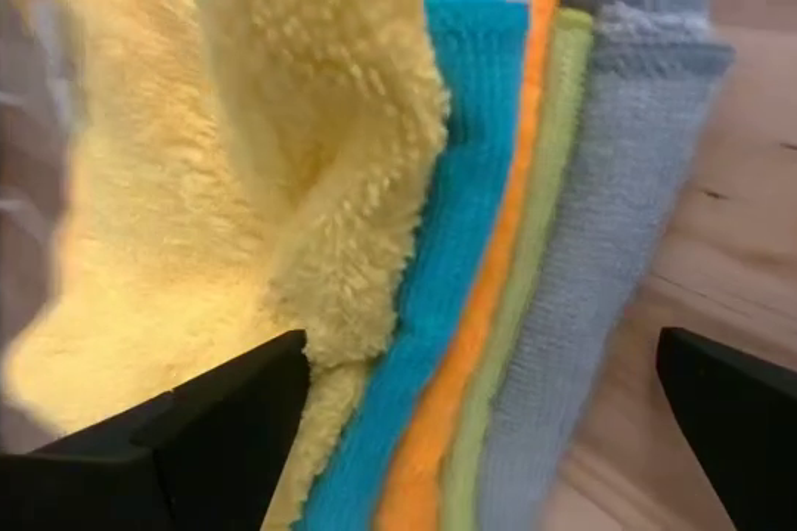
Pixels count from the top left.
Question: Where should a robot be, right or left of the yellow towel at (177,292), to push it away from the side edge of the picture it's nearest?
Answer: left

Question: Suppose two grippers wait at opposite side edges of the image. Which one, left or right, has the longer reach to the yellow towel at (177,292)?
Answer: right

